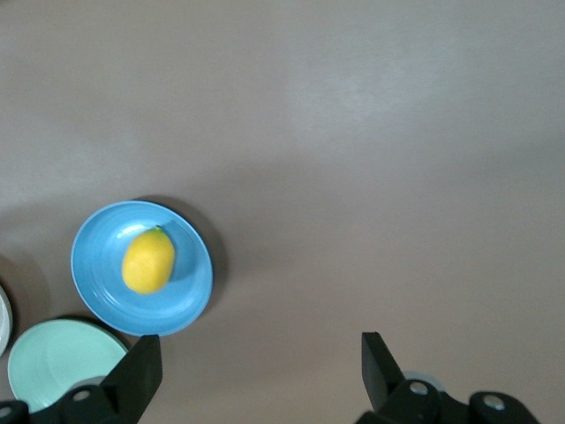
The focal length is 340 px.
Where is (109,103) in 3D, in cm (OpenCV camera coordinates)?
(-23.0, -14.4, 44.4)

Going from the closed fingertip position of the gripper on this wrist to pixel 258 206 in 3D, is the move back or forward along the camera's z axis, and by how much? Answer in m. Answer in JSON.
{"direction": "forward", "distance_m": 0.298}

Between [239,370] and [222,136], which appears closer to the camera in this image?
[222,136]

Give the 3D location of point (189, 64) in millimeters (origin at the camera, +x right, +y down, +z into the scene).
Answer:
(-120, -187, 429)

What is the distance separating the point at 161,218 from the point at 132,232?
0.157ft

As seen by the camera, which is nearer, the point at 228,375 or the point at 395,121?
the point at 395,121

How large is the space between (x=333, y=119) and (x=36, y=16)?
1.296 feet

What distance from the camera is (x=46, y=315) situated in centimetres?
51.7

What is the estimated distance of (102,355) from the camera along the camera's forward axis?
51.8 centimetres

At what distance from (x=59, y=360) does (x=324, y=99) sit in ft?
1.818

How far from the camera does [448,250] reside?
459mm

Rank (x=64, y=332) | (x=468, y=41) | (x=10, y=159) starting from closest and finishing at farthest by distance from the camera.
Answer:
1. (x=468, y=41)
2. (x=10, y=159)
3. (x=64, y=332)

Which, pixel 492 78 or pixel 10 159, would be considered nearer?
pixel 492 78

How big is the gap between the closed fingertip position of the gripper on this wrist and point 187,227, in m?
0.315

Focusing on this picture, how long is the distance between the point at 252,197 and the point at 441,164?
0.820ft

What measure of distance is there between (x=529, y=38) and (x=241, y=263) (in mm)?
453

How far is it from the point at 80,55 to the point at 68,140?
0.363 ft

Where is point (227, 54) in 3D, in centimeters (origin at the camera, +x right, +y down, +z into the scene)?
(-7.1, -19.8, 42.3)

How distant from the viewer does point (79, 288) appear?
0.477m

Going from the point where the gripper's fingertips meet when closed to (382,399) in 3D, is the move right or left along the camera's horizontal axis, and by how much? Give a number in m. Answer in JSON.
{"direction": "right", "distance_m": 0.044}

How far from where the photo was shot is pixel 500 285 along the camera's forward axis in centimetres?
46.4

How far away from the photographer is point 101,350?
0.516 meters

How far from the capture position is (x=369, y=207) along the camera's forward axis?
1.486 ft

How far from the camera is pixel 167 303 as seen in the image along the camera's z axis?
1.605ft

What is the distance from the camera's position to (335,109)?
0.430m

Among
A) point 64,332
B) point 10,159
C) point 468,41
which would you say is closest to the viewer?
point 468,41

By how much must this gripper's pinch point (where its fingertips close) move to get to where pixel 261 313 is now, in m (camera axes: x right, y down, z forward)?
(-0.022, 0.085, 0.331)
